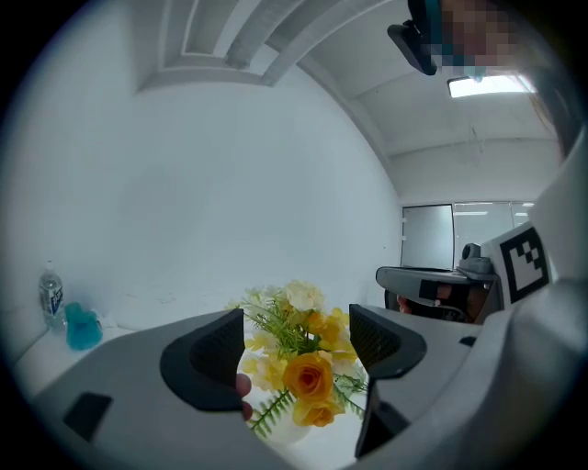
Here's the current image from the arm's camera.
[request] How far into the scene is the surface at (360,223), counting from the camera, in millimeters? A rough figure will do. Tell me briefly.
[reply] Roughly 1107mm.
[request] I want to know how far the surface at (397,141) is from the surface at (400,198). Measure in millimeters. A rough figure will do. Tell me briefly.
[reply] 1117mm
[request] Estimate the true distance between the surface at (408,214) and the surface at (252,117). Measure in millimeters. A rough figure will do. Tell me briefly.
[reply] Best guess: 2781mm.
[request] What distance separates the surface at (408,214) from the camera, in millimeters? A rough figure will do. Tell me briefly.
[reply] 2125mm from the camera.
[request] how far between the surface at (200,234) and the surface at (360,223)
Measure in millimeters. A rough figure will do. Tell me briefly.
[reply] About 1113mm, straight-line.
